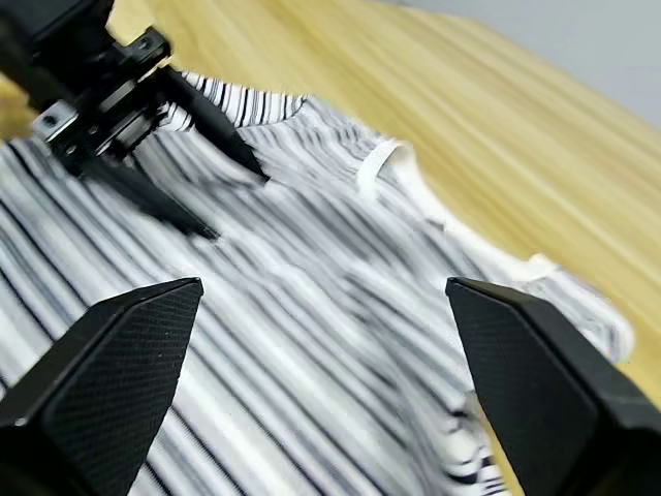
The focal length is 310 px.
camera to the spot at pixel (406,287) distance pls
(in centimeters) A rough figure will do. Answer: 21 centimeters from the camera.
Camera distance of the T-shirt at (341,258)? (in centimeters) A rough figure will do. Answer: The T-shirt at (341,258) sits about 21 centimeters away.
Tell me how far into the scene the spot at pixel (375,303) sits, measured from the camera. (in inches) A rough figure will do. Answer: 8 inches or so.
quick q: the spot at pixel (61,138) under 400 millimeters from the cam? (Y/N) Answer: Y
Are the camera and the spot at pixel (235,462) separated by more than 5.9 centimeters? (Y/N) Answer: Y
